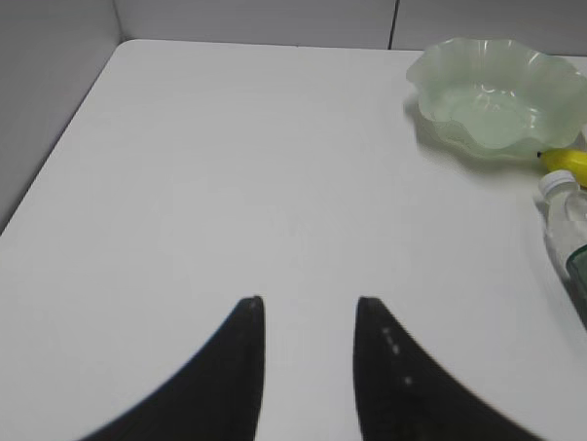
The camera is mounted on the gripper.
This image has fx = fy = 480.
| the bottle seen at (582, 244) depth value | 41.4 centimetres. |
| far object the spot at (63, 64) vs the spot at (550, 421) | The spot at (63, 64). |
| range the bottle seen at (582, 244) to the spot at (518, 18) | 38.6 centimetres. |
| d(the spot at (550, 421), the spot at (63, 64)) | 58.0 centimetres. |
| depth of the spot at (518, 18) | 65.1 centimetres. |
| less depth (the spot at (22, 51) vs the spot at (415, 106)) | The spot at (22, 51). |
